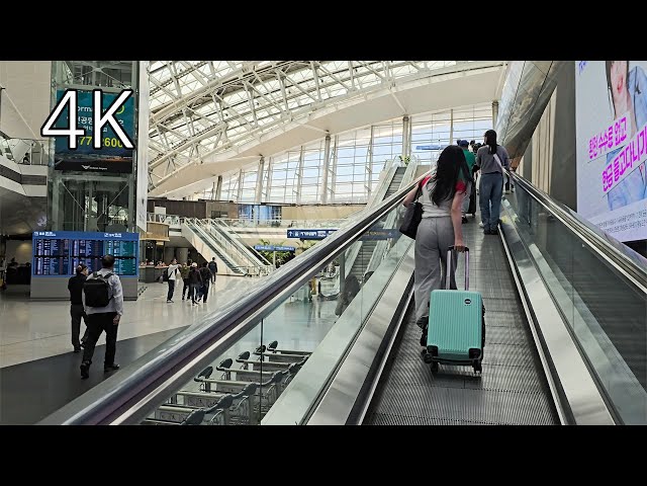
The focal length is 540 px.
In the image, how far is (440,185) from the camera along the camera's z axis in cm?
397

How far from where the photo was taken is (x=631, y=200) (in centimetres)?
634

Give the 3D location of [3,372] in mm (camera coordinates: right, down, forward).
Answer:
(-4417, 1779, 7387)

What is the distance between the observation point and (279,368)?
292 cm

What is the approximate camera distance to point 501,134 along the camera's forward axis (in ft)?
71.8

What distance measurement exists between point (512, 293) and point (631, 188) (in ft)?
7.52

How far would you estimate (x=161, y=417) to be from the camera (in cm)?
193

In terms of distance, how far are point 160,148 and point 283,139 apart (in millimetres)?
13070

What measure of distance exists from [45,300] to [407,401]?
57.0 feet

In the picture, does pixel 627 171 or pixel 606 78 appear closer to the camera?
pixel 627 171

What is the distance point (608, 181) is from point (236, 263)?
95.4 feet

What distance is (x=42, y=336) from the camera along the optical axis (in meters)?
10.2

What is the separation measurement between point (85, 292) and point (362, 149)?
45.4m

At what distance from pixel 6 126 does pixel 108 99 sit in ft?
33.4

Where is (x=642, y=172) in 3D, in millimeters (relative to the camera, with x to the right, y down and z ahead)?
(3567, -786, 5984)

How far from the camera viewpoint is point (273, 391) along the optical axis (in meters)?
2.86

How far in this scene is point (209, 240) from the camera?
38.0 m

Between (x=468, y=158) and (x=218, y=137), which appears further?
(x=218, y=137)

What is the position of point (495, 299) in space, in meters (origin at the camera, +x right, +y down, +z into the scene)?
(1.67, 0.55, 5.20)

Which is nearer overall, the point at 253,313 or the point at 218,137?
the point at 253,313

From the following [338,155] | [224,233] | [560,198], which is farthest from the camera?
[338,155]

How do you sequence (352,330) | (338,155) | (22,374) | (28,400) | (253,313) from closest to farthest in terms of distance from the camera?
(253,313) < (352,330) < (28,400) < (22,374) < (338,155)

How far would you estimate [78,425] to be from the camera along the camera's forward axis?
54.7 inches
